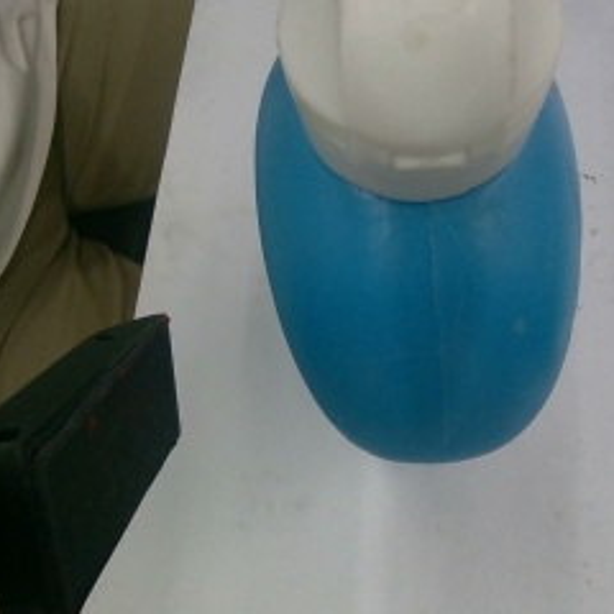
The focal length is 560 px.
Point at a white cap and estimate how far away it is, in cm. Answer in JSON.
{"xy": [418, 75], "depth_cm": 5.9}
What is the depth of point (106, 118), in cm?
41.5
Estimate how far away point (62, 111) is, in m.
0.410
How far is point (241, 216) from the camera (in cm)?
26.7
